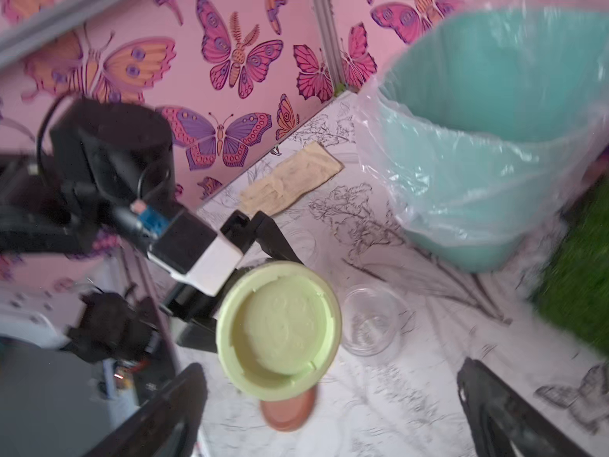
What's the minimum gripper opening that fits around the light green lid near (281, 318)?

81 mm

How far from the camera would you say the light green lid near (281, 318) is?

179 mm

